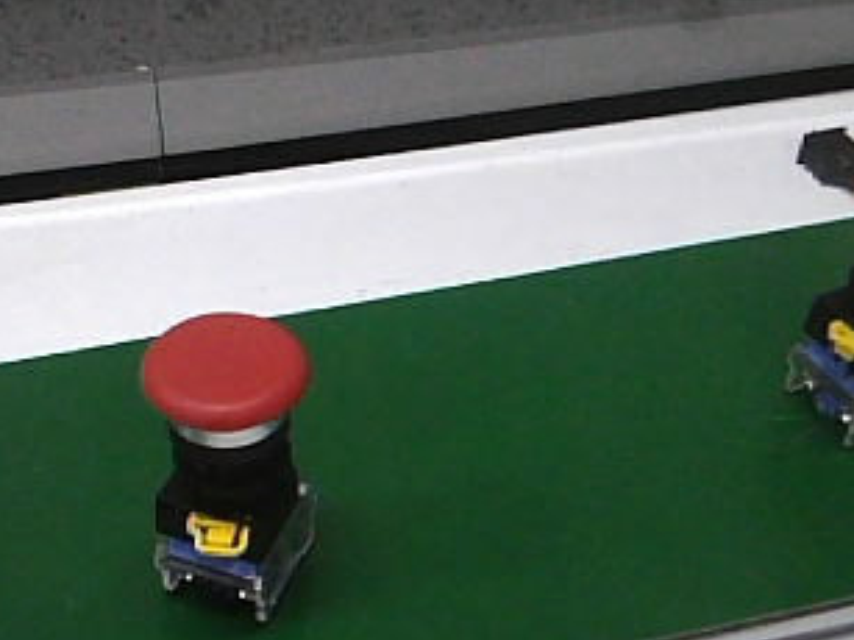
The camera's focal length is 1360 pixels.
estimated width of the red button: 37 mm
